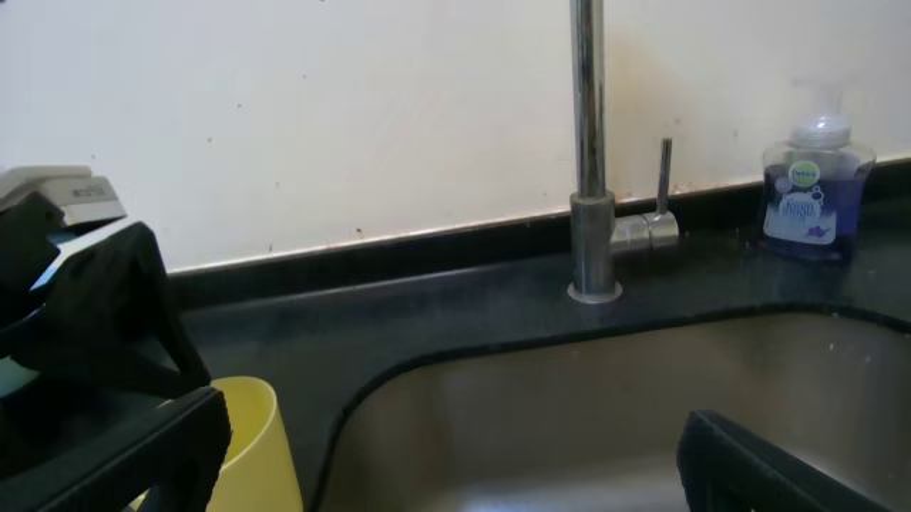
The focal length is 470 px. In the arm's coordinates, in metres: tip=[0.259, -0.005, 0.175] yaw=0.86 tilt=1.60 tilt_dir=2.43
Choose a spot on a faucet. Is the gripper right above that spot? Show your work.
Faucet: at (605, 235)
Going straight down, the gripper lands: below the image
Error right in the image ≈ 0.102 m
Error up in the image ≈ 0.291 m
Image right, in the arm's axes = (cos(yaw), sin(yaw)) = (cos(0.86), sin(0.86)) = (0.652, 0.758)
Image up, in the arm's axes = (-sin(yaw), cos(yaw)) = (-0.758, 0.652)
Move = error right * image right + error up * image up = 0.102 * (0.652, 0.758) + 0.291 * (-0.758, 0.652) = (-0.154, 0.267) m
Target = tip + move = (0.259, -0.005) + (-0.154, 0.267) = (0.105, 0.262) m
Length of the move = sqrt((-0.154)^2 + 0.267^2) = 0.308 m
Lined up (within 0.02 m)? 0.308 >= 0.02, so no
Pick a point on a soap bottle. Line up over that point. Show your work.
Soap bottle: at (817, 165)
Going straight down, the gripper lands: below the image
Error right in the image ≈ 0.291 m
Error up in the image ≈ 0.324 m
Image right, in the arm's axes = (cos(yaw), sin(yaw)) = (cos(0.86), sin(0.86)) = (0.652, 0.758)
Image up, in the arm's axes = (-sin(yaw), cos(yaw)) = (-0.758, 0.652)
Move = error right * image right + error up * image up = 0.291 * (0.652, 0.758) + 0.324 * (-0.758, 0.652) = (-0.056, 0.432) m
Target = tip + move = (0.259, -0.005) + (-0.056, 0.432) = (0.203, 0.427) m
Length of the move = sqrt((-0.056)^2 + 0.432^2) = 0.436 m
Lined up before the move (within 0.02 m)? 0.436 >= 0.02, so no
